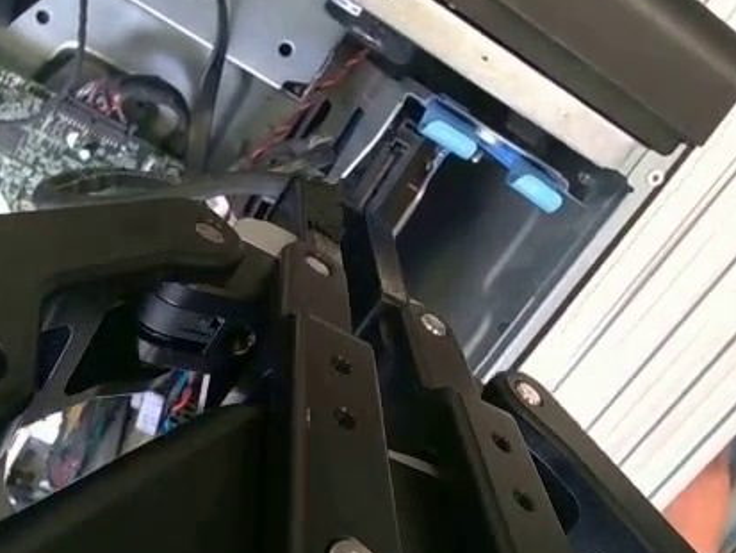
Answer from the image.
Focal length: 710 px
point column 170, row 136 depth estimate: 323 millimetres
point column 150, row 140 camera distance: 320 millimetres
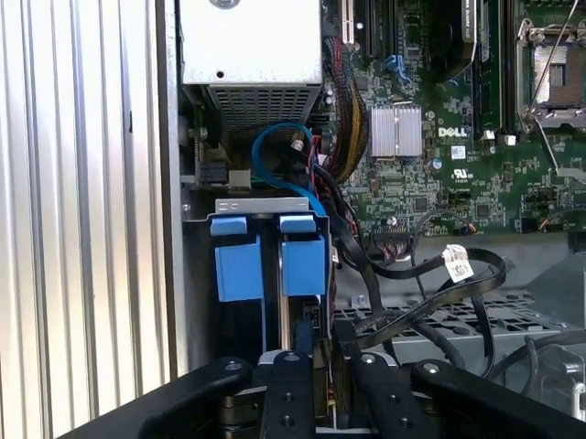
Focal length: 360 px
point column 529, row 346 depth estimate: 205 millimetres
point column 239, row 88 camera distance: 164 millimetres
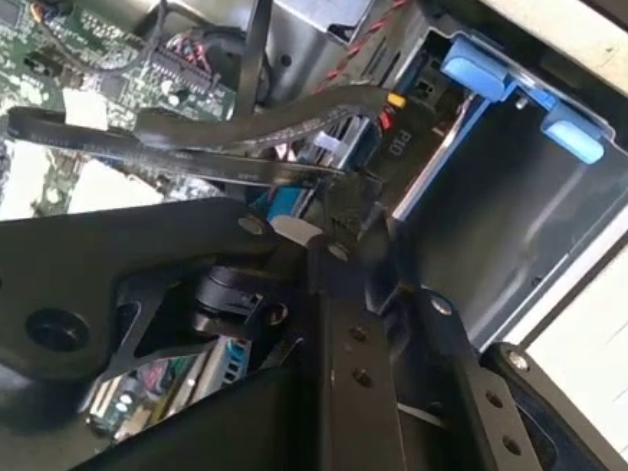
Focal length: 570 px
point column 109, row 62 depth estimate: 292 millimetres
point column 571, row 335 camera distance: 363 millimetres
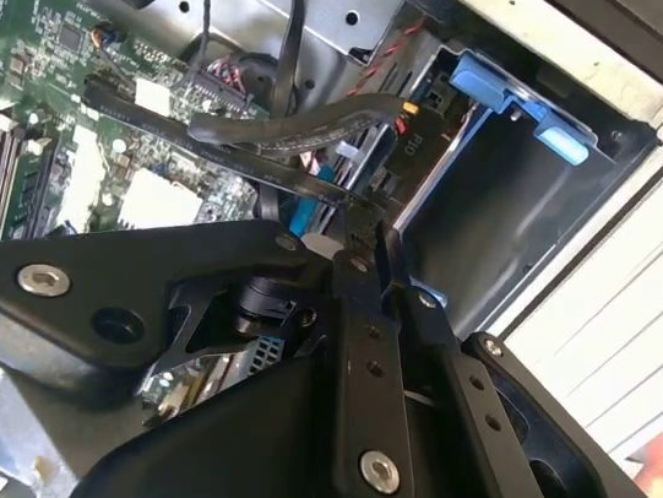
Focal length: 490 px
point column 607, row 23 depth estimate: 119 millimetres
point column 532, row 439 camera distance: 99 millimetres
